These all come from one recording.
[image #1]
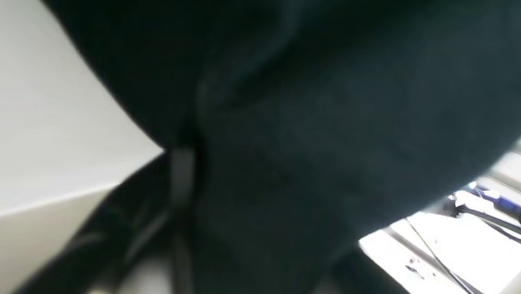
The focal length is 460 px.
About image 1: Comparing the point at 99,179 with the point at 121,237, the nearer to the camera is the point at 121,237.
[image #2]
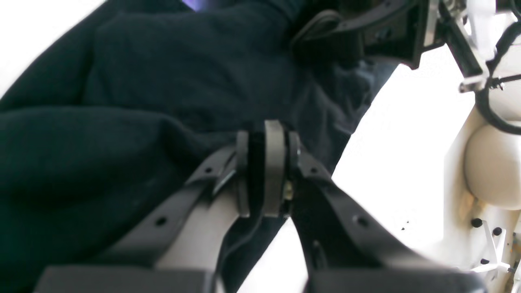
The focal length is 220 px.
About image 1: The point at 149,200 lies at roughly 9.2 centimeters from the camera.
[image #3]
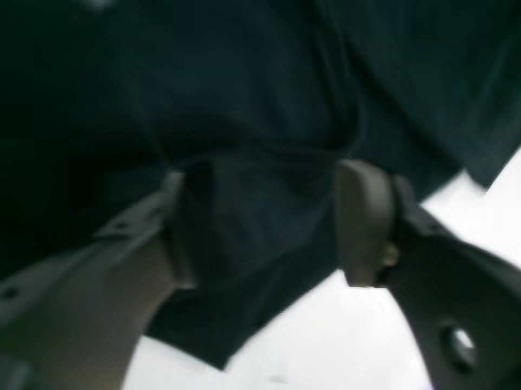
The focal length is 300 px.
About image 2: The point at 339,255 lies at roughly 6.1 centimeters from the camera.
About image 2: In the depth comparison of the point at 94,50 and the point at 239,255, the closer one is the point at 94,50.
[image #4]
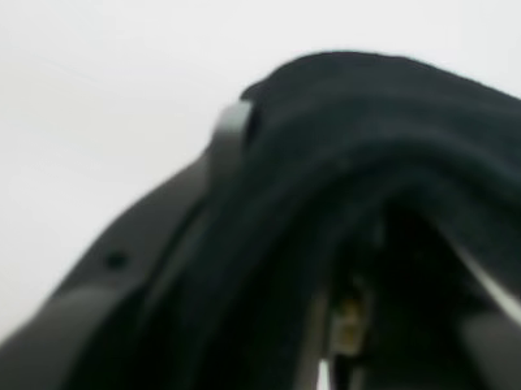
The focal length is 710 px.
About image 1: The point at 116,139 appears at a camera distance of 17.3 centimeters.
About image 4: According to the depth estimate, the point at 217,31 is 35.2 centimeters from the camera.
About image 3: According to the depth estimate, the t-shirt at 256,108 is 17.4 centimeters from the camera.
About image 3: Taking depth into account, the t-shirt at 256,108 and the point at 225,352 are 15.9 centimeters apart.
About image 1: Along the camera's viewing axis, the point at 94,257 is 7.4 centimeters out.
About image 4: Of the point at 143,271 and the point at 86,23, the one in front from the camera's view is the point at 143,271.
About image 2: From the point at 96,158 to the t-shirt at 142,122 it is 3.2 centimeters.
